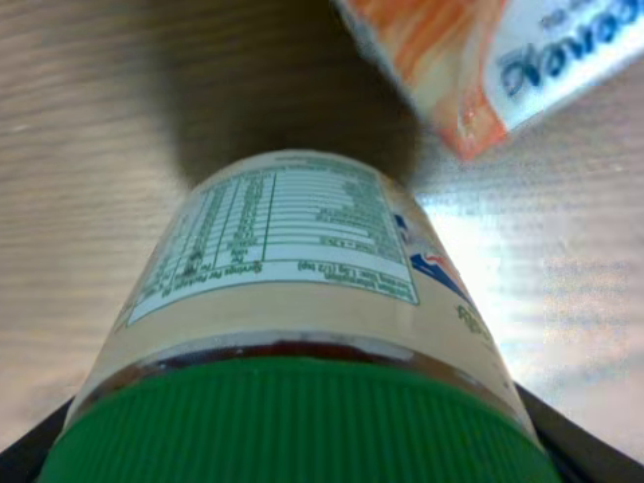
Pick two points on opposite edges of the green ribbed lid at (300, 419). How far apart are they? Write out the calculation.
Actual size ~ 5.4 cm
Opposite edges: (81, 419), (509, 419)
Size in pixels = 509 - 81 = 428 px
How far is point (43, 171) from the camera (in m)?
0.130
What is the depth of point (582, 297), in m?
0.129
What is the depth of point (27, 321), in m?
0.168
